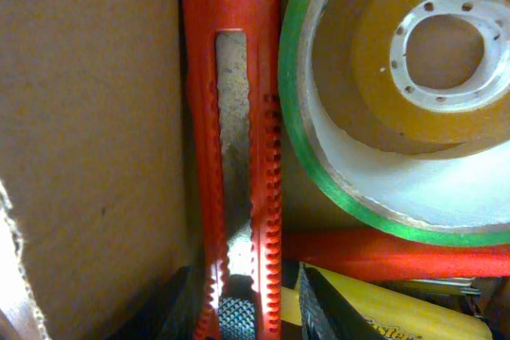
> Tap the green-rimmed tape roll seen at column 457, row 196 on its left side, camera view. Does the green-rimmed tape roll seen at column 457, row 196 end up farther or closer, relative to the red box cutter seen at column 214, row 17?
Farther
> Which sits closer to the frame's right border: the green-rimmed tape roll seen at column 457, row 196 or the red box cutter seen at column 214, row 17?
The green-rimmed tape roll
